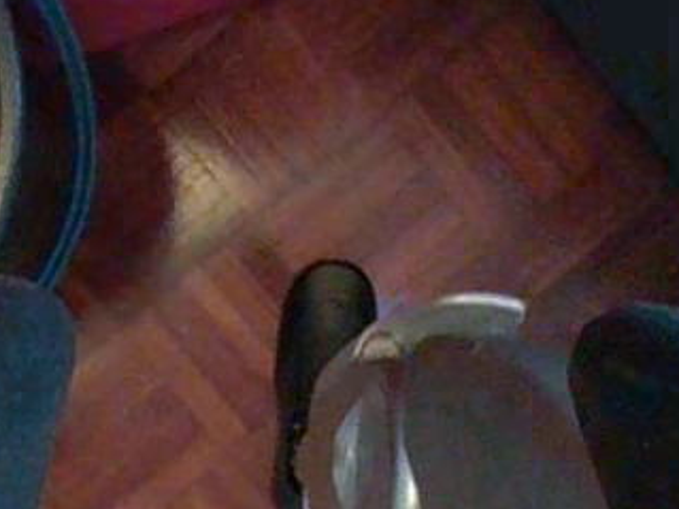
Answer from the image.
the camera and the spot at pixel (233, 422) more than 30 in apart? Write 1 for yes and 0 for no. 0
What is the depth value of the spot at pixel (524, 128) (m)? 0.63 m or so.
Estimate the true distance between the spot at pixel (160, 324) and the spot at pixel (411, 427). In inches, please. Roughly 15 in.
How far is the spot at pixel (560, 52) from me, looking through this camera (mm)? Looks like 634 mm.
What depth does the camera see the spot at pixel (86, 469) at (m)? It's roughly 0.61 m from the lens.
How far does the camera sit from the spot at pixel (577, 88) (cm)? It's about 64 cm away.
